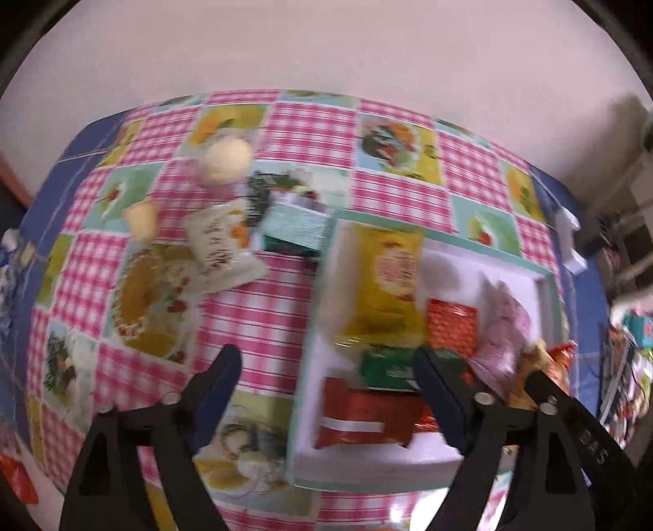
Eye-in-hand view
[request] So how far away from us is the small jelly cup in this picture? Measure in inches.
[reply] 8 inches.
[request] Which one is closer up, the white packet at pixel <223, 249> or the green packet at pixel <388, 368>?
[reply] The green packet.
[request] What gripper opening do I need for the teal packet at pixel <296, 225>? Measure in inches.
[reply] 2 inches.
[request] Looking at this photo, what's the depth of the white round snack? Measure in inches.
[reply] 9 inches.
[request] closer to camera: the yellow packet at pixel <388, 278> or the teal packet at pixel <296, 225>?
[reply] The yellow packet.
